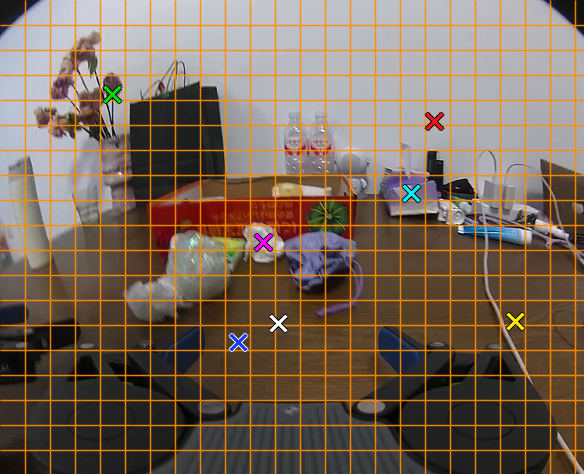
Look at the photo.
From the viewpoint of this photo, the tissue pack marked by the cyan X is 466 millimeters away.
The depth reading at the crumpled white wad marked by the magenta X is 340 millimeters.
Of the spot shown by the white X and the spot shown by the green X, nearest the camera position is the spot shown by the white X.
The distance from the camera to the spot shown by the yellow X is 200 millimeters.
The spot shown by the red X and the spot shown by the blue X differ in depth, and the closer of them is the spot shown by the blue X.
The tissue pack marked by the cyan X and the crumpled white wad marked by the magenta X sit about 308 millimeters from each other.
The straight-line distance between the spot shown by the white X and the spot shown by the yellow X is 239 millimeters.
